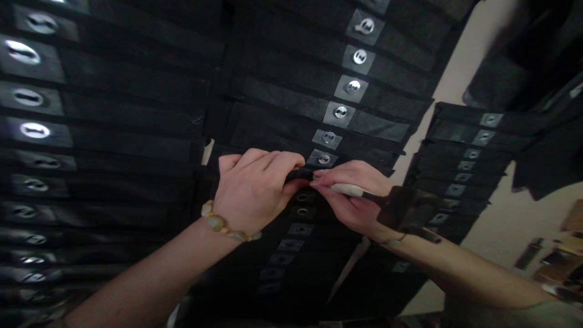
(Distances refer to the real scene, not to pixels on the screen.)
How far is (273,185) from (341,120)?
0.145 meters

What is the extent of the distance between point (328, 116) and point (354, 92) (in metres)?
0.051

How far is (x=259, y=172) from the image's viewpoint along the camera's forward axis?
140 mm

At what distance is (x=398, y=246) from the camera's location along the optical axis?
6.12 inches

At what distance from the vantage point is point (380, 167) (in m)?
0.228

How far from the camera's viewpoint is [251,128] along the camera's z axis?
17.2cm

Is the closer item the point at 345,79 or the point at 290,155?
the point at 290,155

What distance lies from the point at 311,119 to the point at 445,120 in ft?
0.763

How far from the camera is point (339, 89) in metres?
0.178

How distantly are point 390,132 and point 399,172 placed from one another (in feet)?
0.305

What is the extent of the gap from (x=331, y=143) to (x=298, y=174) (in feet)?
0.239

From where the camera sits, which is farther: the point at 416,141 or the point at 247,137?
the point at 416,141

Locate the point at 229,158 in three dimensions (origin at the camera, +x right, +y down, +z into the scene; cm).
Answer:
(-6.2, -0.9, 16.3)

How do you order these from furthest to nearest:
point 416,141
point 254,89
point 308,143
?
point 416,141 > point 308,143 > point 254,89

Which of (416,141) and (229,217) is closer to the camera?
(229,217)

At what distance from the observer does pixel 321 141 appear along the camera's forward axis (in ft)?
0.635

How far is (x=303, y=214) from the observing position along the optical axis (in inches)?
8.75

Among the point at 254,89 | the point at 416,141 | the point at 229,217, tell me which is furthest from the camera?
the point at 416,141

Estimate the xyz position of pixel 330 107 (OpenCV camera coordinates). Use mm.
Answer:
(57, -95, 180)

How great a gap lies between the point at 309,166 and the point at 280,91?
12.7 centimetres

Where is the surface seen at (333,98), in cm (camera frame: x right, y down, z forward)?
(6.0, -10.8, 17.9)

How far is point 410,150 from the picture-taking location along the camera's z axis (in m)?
0.237

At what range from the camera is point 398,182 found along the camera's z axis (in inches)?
9.82
